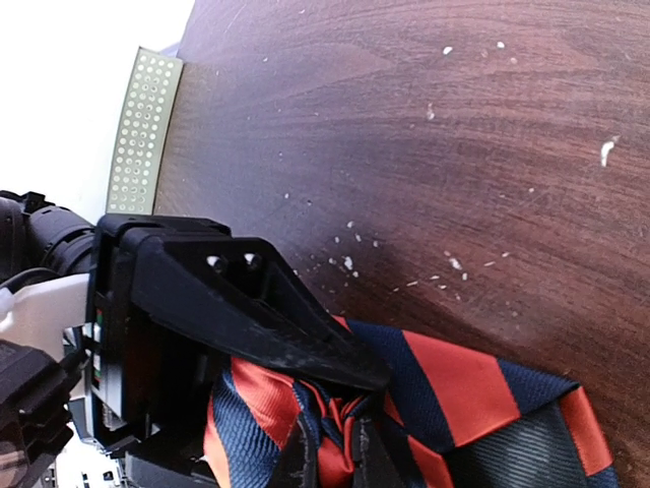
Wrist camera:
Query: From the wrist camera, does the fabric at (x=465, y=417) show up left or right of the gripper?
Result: right
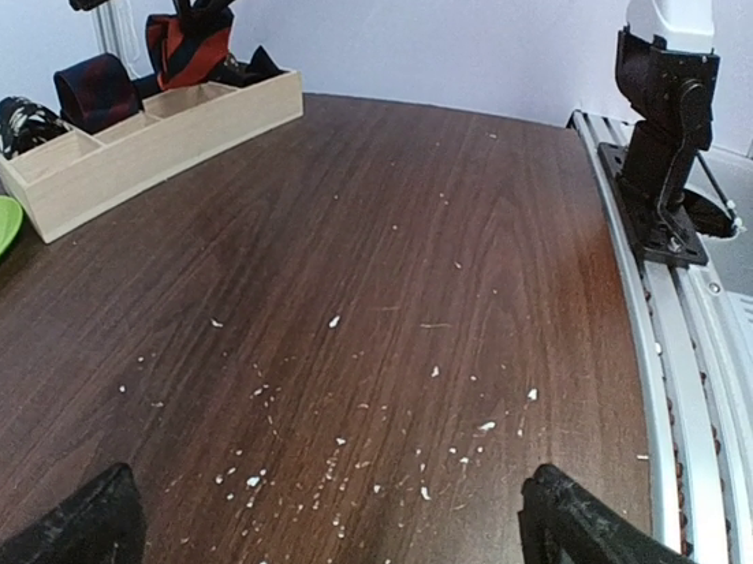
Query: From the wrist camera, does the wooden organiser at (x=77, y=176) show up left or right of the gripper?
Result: left
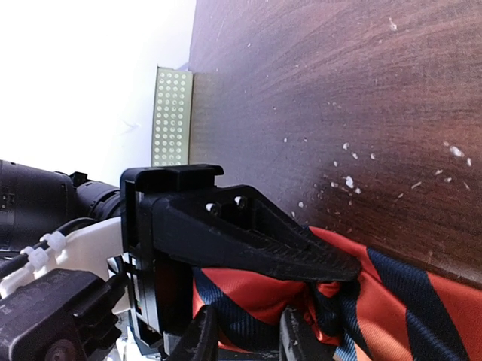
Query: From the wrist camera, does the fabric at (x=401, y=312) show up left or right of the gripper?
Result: right
